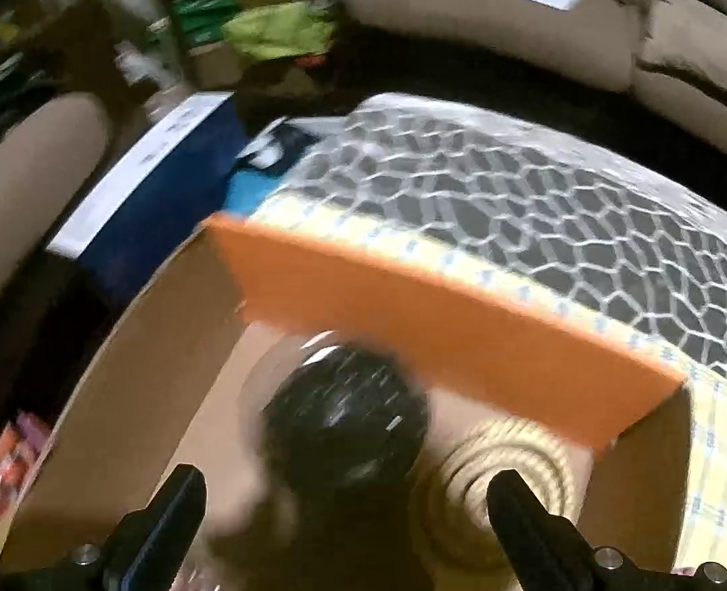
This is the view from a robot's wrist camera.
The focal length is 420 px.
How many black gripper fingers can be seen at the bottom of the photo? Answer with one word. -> Two
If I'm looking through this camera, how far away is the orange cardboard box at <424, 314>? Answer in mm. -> The orange cardboard box at <424, 314> sits about 180mm away.
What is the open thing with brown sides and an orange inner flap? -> A cardboard box
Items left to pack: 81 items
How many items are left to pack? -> There are 81 items left to pack.
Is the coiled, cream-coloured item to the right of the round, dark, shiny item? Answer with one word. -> Yes
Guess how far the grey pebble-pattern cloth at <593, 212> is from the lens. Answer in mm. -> Close to 305mm.
